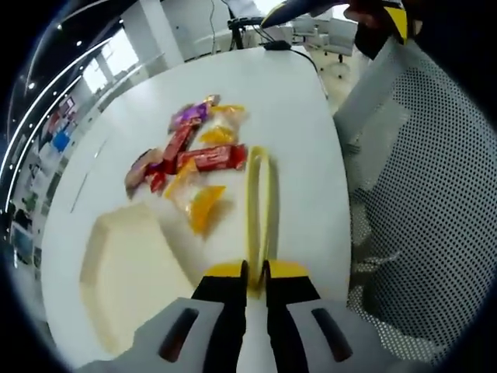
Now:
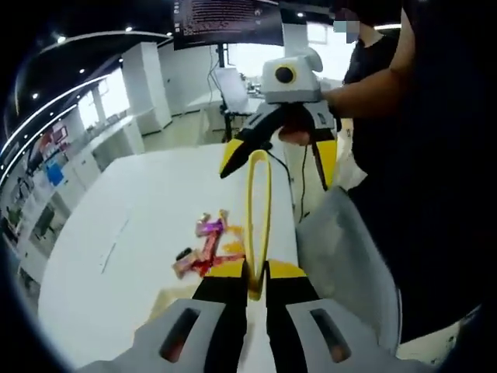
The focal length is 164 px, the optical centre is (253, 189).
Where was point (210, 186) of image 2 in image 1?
[204, 80]
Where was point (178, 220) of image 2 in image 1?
[154, 121]
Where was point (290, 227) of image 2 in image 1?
[325, 113]
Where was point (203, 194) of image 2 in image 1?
[193, 89]
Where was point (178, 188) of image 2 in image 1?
[166, 93]
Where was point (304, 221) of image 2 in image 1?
[347, 101]
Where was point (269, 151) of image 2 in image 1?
[288, 49]
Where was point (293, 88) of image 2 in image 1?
out of view
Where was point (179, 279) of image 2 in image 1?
[129, 200]
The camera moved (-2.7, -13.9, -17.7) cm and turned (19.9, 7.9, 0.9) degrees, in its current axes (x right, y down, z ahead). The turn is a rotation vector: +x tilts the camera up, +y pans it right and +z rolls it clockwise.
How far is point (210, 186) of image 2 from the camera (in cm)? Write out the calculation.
In image 1: (204, 80)
Lens distortion: too large to triangulate
Depth by eye: about 57.7 cm
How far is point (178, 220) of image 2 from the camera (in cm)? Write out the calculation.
In image 1: (154, 121)
Lens distortion: too large to triangulate
Depth by eye: about 46.6 cm
